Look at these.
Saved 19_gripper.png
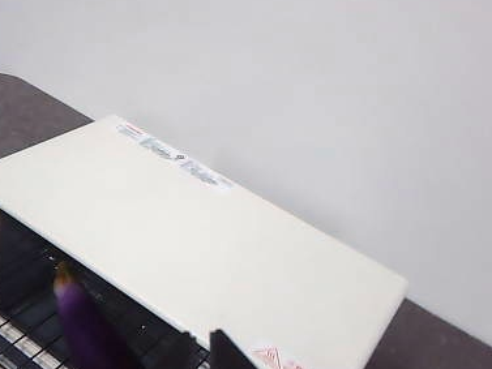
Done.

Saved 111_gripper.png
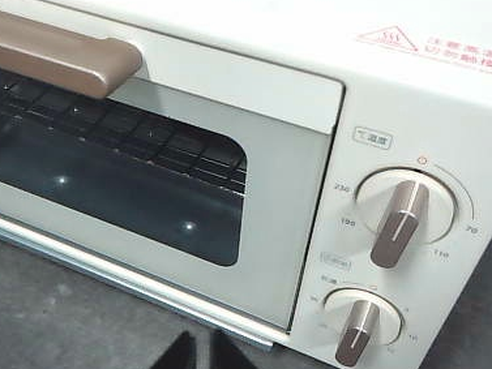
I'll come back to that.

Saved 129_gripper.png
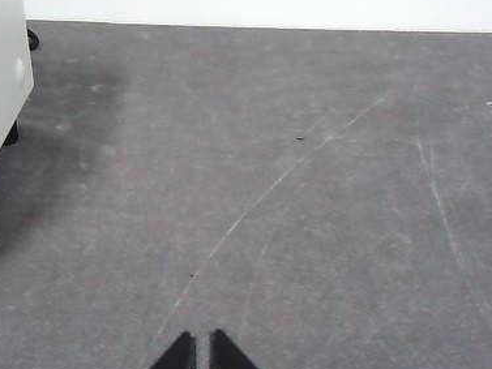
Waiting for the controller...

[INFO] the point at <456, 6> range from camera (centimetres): 70.8
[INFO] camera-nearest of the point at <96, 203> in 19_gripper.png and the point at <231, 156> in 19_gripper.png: point at <96, 203> in 19_gripper.png
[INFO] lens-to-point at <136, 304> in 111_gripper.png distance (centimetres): 36.4
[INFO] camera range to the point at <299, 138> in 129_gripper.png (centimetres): 46.8
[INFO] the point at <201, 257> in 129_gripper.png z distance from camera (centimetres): 33.1
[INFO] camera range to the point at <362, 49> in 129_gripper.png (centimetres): 66.3
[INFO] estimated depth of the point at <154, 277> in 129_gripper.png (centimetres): 31.3
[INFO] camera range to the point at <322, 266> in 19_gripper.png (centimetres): 52.9
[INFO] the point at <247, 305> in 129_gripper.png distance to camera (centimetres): 30.1
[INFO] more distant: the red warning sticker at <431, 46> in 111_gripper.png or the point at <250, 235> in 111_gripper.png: point at <250, 235> in 111_gripper.png
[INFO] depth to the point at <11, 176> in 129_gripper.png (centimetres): 38.5
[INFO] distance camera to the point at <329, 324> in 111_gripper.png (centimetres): 28.7
